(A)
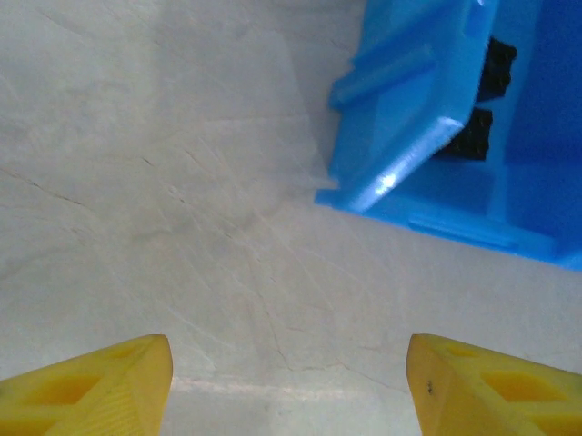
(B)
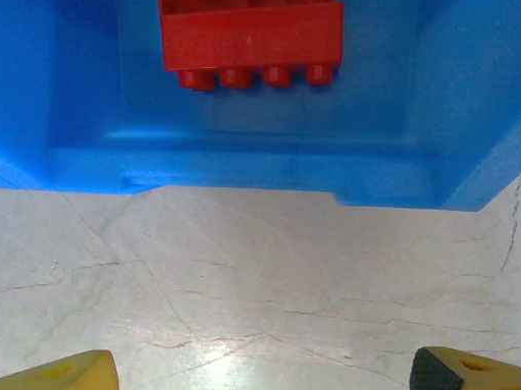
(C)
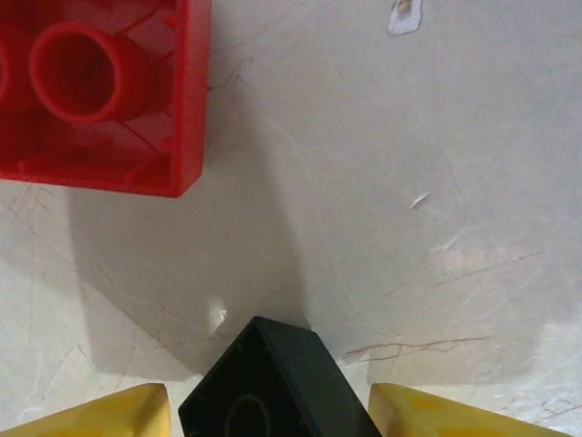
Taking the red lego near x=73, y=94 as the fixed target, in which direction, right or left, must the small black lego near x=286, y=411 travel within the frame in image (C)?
Left
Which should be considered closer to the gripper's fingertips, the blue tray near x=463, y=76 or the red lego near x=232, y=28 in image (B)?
The blue tray
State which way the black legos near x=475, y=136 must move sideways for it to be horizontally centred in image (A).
Left
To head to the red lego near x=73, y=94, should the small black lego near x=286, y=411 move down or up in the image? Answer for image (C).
Up
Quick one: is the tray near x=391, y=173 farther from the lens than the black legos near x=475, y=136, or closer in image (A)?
Closer
